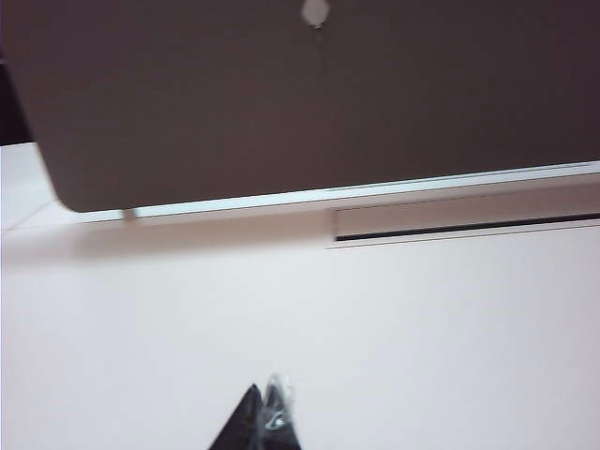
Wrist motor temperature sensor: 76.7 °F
Relative to the camera, is the spot near <316, 15> nearer than point <271, 325>? Nope
Determine whether point <109, 337> or point <322, 432> is closer to the camera. Point <322, 432>
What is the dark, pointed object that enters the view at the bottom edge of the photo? It appears to be the tip of the gripper.
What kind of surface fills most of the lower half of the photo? A plain, pale, smooth surface
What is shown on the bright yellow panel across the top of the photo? The panel across the top is not bright yellow but dark greyish-brown, and it is plain apart from a small, pale round spot with a faint line beneath it.
How far away does point <533, 211> sit from the point where this was shot, in centimetres? About 52.4cm
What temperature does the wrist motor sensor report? The wrist motor sensor reports a temperature of 76.7 °F.
what is distance of point <458, 254> to the camera
Report lengths in centimetres. About 45.6cm
